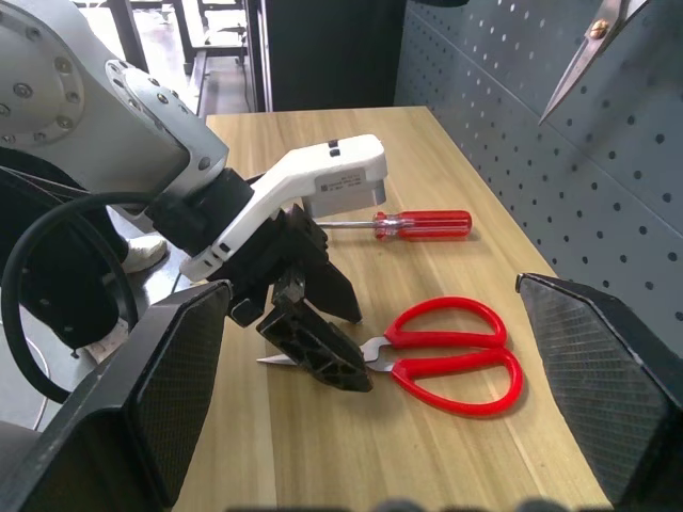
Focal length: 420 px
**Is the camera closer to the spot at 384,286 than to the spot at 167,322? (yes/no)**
No.

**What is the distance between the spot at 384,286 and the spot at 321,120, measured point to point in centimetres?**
29.0

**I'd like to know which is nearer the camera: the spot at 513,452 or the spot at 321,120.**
spot at 513,452

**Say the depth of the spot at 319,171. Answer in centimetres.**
20.7

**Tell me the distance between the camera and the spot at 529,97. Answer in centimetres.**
34.4

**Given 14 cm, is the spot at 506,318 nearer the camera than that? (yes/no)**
No.

